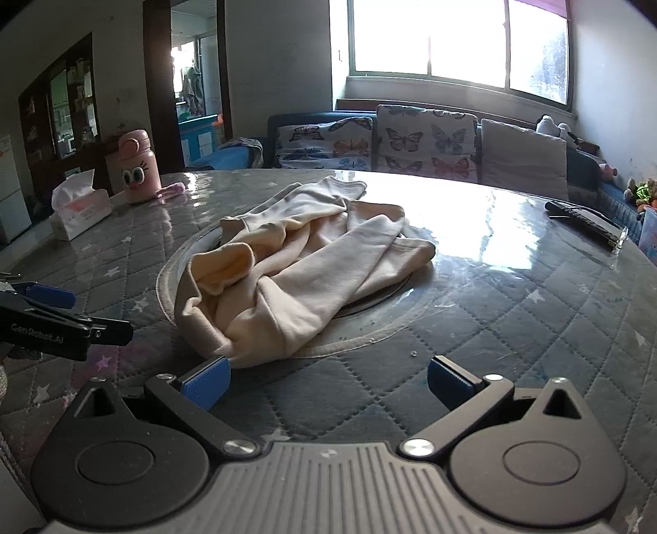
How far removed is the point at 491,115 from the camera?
6.373 ft

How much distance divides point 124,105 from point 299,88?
180.6cm

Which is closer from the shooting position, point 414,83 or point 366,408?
point 366,408

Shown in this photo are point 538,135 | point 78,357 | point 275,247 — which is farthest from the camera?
point 538,135

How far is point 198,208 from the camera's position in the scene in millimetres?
480

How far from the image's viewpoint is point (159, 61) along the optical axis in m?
1.872

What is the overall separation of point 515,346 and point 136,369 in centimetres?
30.5

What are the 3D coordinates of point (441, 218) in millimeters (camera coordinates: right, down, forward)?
(163, -96, 418)

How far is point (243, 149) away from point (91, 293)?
161.3 cm

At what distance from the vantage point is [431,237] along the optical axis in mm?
366

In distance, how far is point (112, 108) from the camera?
81.68 inches

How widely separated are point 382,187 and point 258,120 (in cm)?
187.9

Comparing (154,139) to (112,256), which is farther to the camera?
(154,139)

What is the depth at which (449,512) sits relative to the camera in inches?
1.47

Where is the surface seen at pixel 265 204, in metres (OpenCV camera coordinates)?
(-0.096, -0.120, 0.444)

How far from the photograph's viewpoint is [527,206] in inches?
18.79

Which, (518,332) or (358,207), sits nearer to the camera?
(518,332)

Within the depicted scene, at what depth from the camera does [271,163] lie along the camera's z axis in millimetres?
1828

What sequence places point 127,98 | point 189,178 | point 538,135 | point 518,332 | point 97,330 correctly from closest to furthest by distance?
point 97,330 < point 518,332 < point 189,178 < point 538,135 < point 127,98

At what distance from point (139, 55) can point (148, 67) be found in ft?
0.669

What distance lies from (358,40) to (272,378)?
2.960 metres

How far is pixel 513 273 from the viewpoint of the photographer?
297 millimetres

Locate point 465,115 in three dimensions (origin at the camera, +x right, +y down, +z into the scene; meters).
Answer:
(0.812, -1.007, 1.486)
